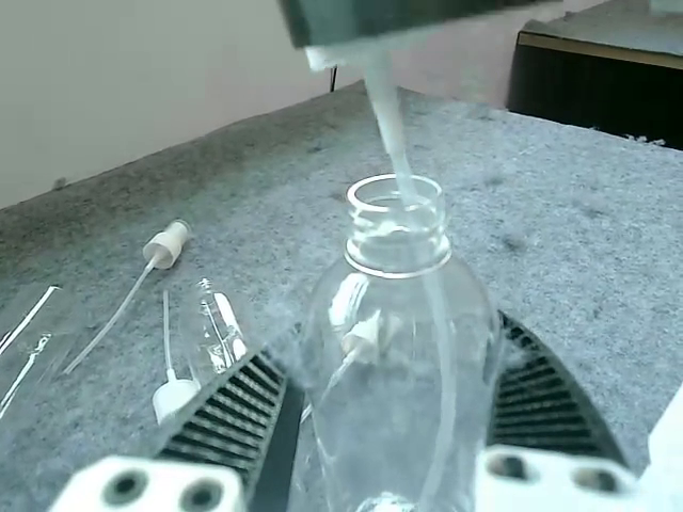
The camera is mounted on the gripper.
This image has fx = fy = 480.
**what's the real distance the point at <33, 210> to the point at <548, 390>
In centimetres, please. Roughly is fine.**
Roughly 45 cm.

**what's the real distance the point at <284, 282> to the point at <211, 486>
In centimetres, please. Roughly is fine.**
Roughly 27 cm.

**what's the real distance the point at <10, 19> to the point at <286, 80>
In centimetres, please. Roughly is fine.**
Roughly 32 cm.

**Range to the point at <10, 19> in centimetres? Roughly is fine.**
Roughly 38 cm.

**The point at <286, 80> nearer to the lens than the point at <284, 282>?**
No.

